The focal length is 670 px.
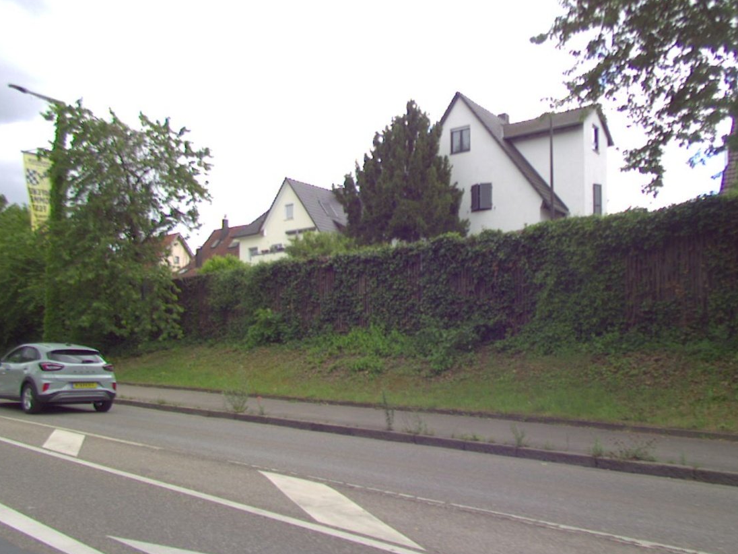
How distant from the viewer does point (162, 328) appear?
25.1 meters

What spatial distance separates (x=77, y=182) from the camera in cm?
2625

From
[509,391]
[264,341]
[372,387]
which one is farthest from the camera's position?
[264,341]

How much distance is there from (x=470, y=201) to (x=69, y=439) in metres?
25.3

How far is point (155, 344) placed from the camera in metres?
28.9

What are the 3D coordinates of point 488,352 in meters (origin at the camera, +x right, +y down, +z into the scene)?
(3.06, 1.87, 16.93)

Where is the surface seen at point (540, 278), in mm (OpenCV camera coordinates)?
(4273, 36, 16508)

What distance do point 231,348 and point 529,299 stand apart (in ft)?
40.0

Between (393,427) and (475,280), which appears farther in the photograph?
(475,280)

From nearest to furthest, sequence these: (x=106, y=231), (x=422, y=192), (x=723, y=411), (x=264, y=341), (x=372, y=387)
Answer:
(x=723, y=411) → (x=372, y=387) → (x=264, y=341) → (x=106, y=231) → (x=422, y=192)

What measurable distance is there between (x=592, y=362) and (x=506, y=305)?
11.1ft

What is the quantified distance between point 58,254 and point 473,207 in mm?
18205

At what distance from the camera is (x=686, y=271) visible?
46.9 feet

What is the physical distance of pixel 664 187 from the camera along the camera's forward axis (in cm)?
1126

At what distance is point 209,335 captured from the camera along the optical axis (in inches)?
1061

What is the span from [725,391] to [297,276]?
581 inches

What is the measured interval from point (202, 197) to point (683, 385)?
63.7 ft

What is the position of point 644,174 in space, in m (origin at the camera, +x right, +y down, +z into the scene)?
(4.86, -1.75, 11.71)

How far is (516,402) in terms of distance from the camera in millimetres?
13395

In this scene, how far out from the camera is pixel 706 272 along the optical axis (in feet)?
46.3

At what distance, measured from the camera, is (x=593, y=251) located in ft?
51.5

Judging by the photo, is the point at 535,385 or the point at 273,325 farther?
the point at 273,325
